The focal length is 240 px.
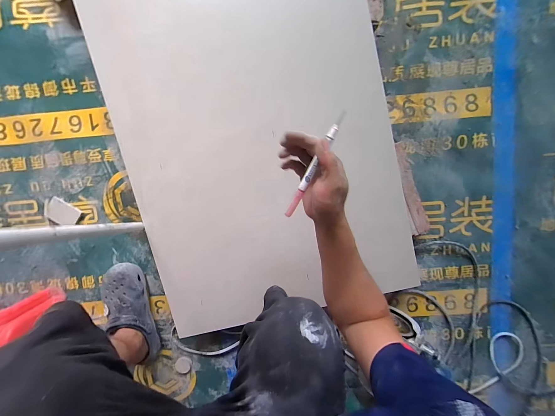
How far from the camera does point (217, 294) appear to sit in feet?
1.974

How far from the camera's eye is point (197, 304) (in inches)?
23.14

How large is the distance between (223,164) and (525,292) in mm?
826

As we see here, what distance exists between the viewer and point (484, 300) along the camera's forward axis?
0.636 meters

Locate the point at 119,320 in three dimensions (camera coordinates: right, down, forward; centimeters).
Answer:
(-36.7, 26.0, 56.4)

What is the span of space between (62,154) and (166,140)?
0.288 m

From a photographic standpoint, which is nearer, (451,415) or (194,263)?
(451,415)

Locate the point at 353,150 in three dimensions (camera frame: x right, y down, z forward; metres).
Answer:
(0.182, -0.137, 0.580)

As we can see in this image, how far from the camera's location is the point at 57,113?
1.965 feet

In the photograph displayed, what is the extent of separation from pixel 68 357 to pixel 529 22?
992 mm

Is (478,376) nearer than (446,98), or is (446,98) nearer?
(446,98)

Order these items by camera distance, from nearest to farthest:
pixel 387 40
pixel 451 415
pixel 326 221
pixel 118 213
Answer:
pixel 451 415, pixel 326 221, pixel 387 40, pixel 118 213

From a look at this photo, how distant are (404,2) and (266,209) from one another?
55.8 centimetres

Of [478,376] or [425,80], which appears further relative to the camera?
[478,376]

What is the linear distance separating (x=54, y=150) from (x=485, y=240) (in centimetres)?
110.2

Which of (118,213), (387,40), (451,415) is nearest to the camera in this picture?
(451,415)

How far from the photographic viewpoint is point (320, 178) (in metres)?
0.330

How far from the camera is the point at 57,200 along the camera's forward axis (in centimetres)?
61.9

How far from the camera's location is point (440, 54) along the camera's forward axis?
0.549 m

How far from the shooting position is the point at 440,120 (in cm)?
56.6

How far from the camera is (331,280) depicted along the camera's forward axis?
1.367 ft

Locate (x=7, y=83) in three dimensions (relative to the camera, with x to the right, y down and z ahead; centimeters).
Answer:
(-65.3, -30.1, 58.9)

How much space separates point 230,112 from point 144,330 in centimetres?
56.8
